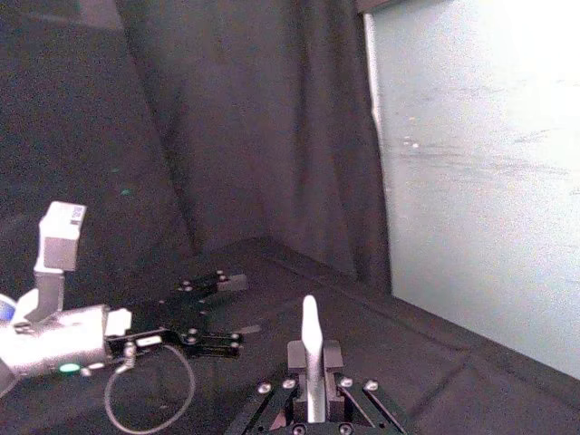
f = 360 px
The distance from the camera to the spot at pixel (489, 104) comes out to 0.640 m.
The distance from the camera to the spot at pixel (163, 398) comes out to 0.424 m.
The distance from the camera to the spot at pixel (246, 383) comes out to 0.433 m.
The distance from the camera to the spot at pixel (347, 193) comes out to 0.897 m.
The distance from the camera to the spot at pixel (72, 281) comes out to 0.736 m.
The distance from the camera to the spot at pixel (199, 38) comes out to 0.723 m.
